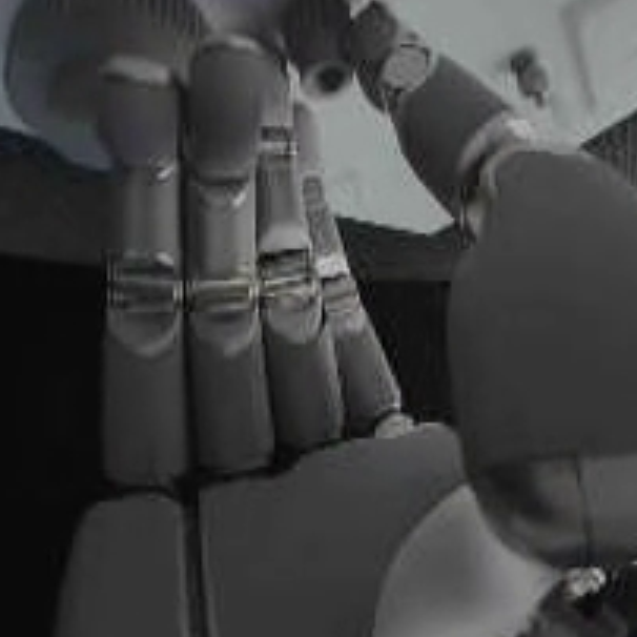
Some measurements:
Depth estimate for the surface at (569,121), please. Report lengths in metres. 0.219 m
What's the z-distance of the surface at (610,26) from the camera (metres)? 0.128 m
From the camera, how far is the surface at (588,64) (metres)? 0.153 m
